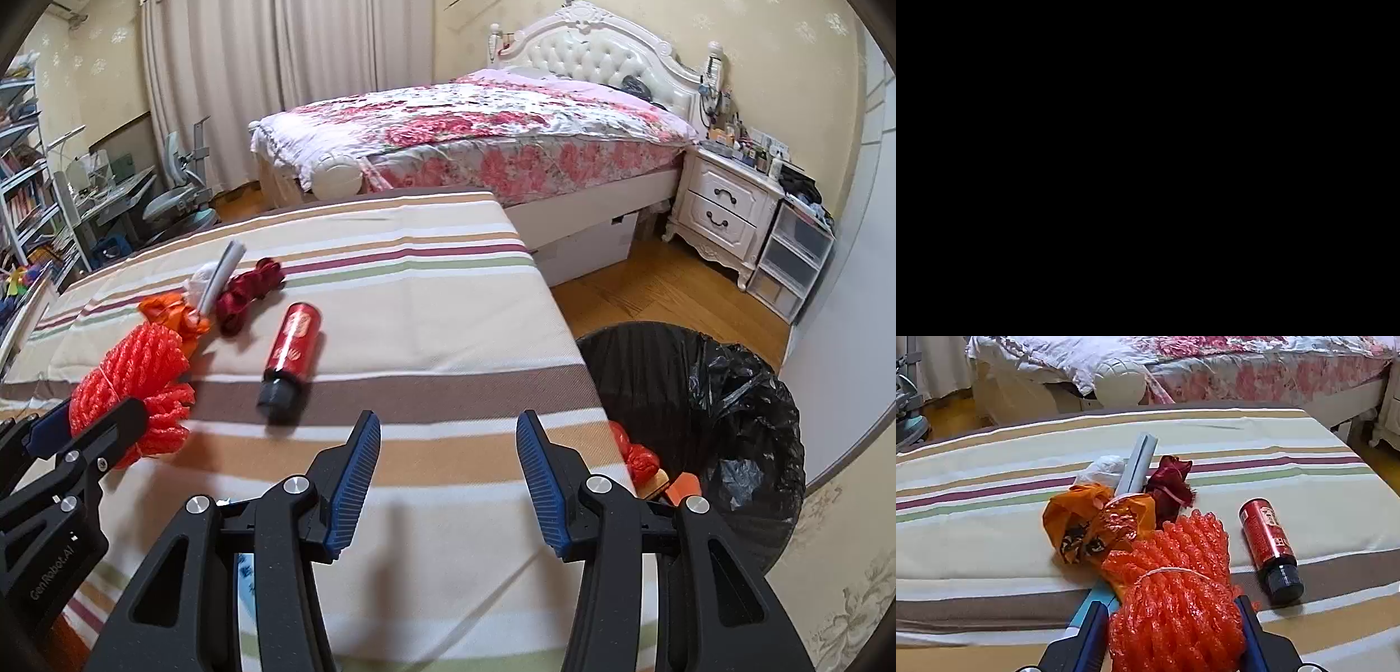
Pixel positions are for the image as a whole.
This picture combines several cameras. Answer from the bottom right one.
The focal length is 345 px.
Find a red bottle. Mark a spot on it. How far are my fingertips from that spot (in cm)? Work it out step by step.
Where the fingertips would meet: at (1167, 614), depth ≈ 13.1 cm
Red bottle: at (1270, 548), depth ≈ 19.2 cm
Ahead = object depth − fingertip depth = 19.2 − 13.1 = 6.1 cm
Right of the fingertips ≈ 5.9 cm
Down from the fingertips ≈ -2.1 cm
Total distance = √(ahead² + right² + down²) = √(6.1² + 5.9² + (-2.1)²) = 8.7 cm
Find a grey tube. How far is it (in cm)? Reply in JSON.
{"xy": [1138, 461], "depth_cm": 23.3}
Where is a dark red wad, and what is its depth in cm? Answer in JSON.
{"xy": [1173, 484], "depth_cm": 22.6}
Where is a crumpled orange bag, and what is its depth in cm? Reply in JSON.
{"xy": [1096, 524], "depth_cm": 18.1}
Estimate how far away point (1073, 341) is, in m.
0.660
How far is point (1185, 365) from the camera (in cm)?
65.7
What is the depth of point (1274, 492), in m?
0.264
